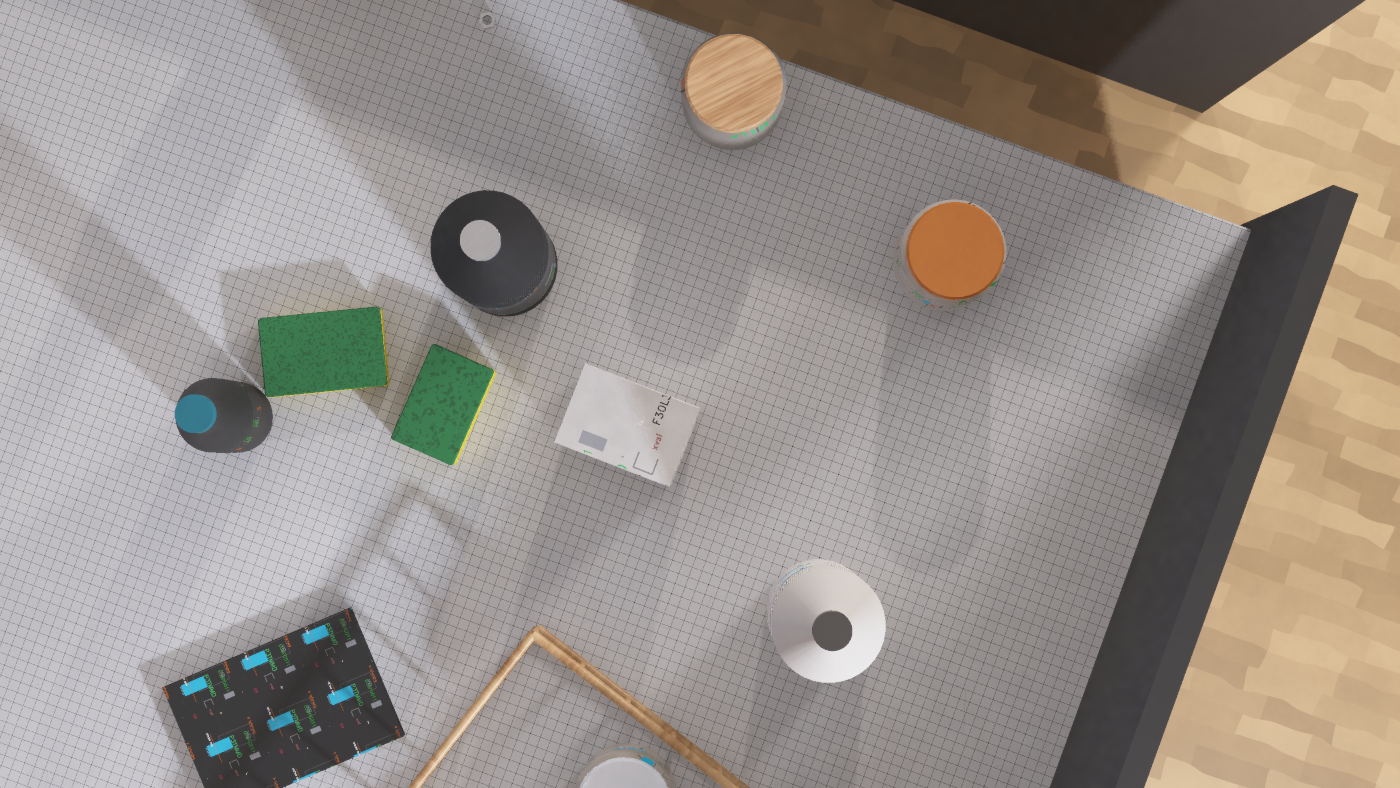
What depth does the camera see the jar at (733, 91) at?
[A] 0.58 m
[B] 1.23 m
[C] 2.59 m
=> [C]
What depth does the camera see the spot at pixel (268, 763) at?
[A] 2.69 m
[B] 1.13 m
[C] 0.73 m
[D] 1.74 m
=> [A]
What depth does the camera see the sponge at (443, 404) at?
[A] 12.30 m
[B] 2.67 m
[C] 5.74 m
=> [B]
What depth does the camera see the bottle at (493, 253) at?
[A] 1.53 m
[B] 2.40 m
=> [B]
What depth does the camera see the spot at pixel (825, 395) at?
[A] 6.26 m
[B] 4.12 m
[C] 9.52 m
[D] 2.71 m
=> [D]
